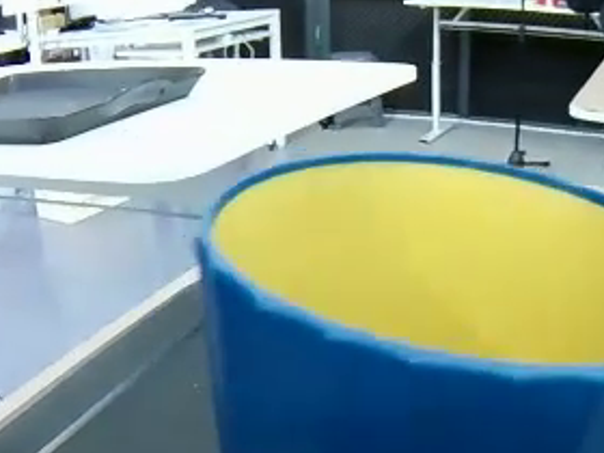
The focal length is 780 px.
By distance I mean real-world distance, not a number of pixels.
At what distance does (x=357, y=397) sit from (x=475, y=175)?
0.068m

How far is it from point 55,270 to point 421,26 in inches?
104.95

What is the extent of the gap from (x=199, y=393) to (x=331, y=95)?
0.674 metres

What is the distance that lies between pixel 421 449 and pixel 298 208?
61 millimetres

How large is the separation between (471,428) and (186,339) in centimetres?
26.9

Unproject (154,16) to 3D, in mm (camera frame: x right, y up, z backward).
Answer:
(-835, 1182, -4229)

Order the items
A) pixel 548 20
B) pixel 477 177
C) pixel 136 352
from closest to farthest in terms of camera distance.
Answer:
pixel 477 177 → pixel 136 352 → pixel 548 20

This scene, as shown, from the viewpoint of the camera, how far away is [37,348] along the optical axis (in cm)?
219.4

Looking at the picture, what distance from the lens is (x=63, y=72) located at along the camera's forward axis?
1.058m

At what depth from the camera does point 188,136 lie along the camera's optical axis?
2.510 feet

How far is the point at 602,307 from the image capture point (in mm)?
129

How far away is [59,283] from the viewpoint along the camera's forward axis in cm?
263.4

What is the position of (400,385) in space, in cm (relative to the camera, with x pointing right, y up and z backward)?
(1.1, -1.7, -8.5)

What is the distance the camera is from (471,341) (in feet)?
0.484

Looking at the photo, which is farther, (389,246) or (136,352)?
(136,352)

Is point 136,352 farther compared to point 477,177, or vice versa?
point 136,352

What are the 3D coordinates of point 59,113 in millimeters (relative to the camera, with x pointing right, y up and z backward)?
(-271, 131, -842)

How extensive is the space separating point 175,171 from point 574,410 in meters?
0.603

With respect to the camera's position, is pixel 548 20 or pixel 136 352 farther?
pixel 548 20

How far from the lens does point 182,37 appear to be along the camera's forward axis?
351.9cm

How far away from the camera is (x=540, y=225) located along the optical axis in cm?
13.9

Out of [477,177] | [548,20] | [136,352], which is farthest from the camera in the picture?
[548,20]

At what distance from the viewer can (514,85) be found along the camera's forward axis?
4188 mm
